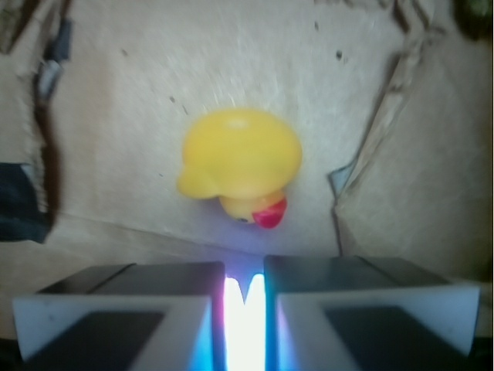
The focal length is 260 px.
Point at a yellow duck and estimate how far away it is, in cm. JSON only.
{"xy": [242, 154], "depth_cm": 6.2}
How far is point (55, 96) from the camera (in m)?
0.080
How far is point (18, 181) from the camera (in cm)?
8.1
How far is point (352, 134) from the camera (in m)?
0.080
